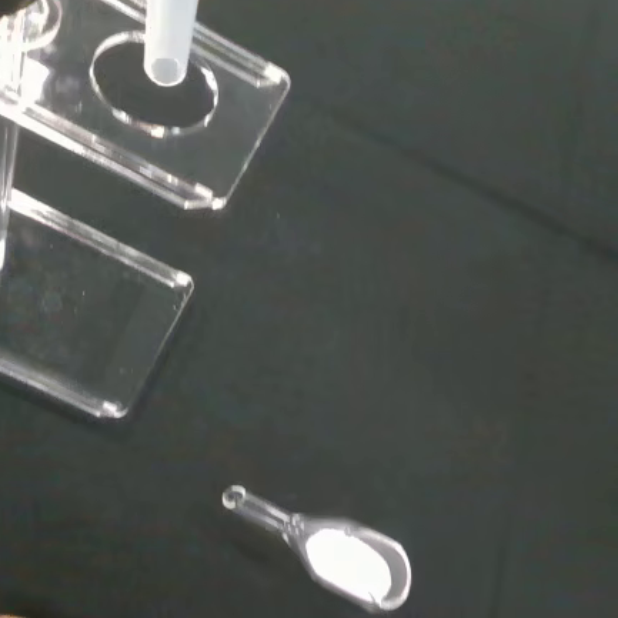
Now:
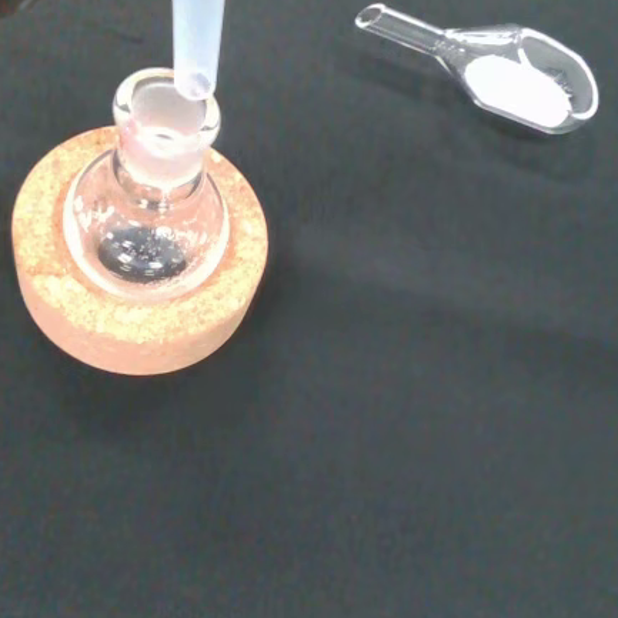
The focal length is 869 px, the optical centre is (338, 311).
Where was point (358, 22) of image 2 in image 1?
[225, 501]
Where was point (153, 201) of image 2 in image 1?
out of view
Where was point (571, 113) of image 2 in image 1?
[389, 592]
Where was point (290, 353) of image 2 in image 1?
out of view
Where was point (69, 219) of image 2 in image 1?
out of view
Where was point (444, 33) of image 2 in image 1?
[293, 516]
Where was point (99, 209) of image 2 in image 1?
out of view
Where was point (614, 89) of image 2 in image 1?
[433, 562]
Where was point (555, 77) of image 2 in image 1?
[380, 559]
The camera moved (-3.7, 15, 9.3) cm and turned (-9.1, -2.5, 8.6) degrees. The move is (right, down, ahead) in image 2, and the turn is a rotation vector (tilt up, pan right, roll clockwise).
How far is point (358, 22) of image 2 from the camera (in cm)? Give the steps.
Same point in image 1: (225, 501)
Lens distortion: small
Without the rotation = (225, 501) rotated by (9.1, 2.5, -8.6) degrees = (284, 372)
Disparity in y = 372 - 22 = 350 px
Pixels from centre = 372 - 311 = 61 px
Depth = (focal length · move down - pixels from centre · move ahead) / disparity = (869 · 15 - 61 · 9.3) / 350 = (13035 - 567.3) / 350 = 12467.7 / 350 = 35.6 cm
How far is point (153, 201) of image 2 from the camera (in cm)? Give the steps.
Same point in image 1: out of view, so can't triangulate
Depth by eye ≈ 24.4 cm
